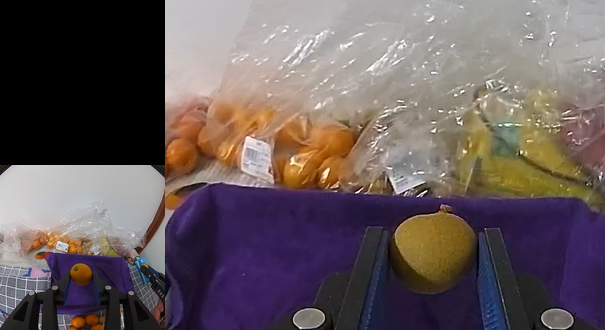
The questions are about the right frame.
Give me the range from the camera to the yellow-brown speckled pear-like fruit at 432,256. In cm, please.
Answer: 11.4
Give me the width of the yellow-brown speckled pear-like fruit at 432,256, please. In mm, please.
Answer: 25
